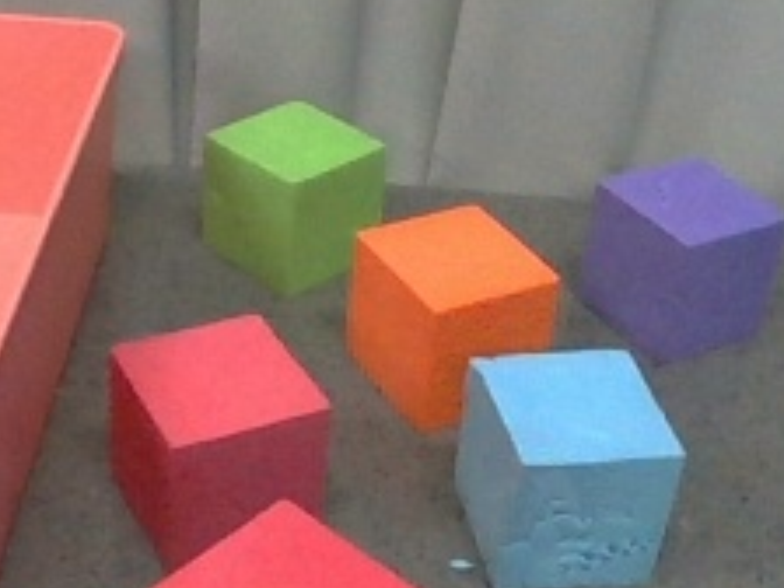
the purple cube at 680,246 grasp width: 8.1 cm
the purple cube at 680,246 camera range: 57.8 cm
